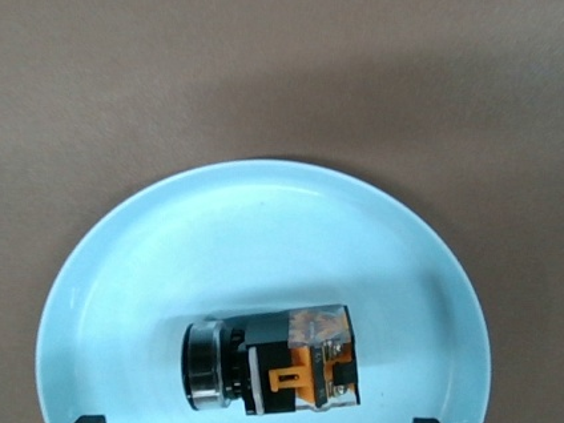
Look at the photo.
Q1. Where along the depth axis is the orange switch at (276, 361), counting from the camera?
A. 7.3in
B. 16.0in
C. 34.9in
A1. A

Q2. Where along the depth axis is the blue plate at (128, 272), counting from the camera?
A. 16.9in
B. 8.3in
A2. B

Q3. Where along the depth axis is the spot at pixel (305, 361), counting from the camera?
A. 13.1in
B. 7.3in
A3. B

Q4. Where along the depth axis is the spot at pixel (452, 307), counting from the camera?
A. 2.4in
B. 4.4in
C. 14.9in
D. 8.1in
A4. D

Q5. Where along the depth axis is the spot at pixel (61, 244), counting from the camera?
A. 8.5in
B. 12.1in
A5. A

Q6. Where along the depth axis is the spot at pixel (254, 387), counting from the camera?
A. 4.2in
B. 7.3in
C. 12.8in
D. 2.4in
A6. B

